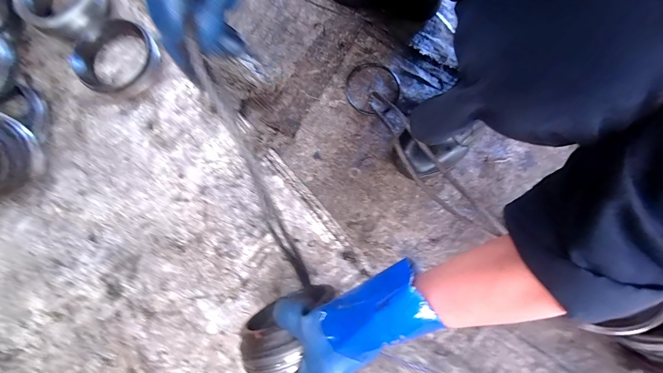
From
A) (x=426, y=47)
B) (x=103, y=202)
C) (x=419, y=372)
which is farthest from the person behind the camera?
(x=426, y=47)

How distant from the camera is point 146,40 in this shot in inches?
21.45

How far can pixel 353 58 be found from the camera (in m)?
0.577

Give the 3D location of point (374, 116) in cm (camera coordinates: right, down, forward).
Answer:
(8.5, -13.9, 55.7)

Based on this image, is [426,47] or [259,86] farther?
[426,47]

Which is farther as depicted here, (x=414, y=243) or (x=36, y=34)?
(x=36, y=34)

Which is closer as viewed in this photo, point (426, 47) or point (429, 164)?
point (429, 164)

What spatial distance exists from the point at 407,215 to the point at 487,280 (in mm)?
265

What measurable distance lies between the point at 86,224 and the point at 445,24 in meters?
0.804

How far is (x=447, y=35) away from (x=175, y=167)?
1.986 ft

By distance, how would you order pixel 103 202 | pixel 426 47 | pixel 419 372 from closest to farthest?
pixel 419 372, pixel 103 202, pixel 426 47

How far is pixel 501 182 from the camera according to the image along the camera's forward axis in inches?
20.73

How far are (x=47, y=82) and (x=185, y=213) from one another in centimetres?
39.9

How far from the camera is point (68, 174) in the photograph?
1.760 feet

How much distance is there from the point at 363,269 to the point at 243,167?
29.3 cm

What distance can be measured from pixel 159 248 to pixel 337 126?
0.402 m

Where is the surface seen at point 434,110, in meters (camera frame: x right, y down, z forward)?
(0.143, -0.106, 0.387)

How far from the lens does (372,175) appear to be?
535 mm

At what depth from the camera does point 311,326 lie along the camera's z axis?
0.311 m

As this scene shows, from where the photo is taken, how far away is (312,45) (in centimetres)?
57.8

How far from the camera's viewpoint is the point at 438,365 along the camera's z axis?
46.8 cm

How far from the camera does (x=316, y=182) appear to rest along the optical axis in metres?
0.531

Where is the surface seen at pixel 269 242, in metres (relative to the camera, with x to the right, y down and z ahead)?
(-0.112, 0.102, 0.511)
